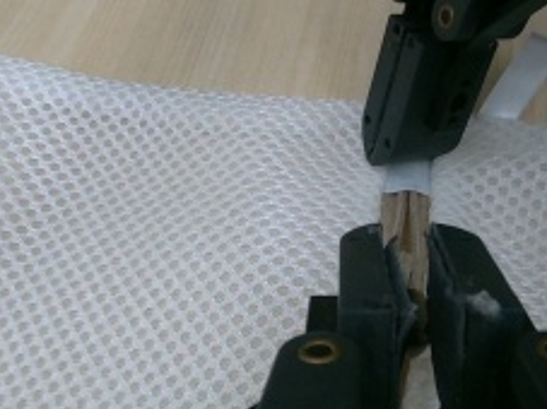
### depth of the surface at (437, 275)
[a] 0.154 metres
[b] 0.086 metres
[b] 0.086 metres

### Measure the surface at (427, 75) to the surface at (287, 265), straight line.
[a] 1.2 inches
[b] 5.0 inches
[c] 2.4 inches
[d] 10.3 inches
[c] 2.4 inches

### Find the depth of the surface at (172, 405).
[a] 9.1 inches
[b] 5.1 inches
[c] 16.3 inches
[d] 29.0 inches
[b] 5.1 inches

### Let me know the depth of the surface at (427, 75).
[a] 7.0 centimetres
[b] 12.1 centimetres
[b] 12.1 centimetres

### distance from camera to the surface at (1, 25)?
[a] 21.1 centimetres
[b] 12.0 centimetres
[a] 21.1 centimetres

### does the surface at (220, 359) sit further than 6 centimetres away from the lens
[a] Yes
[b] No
[a] Yes

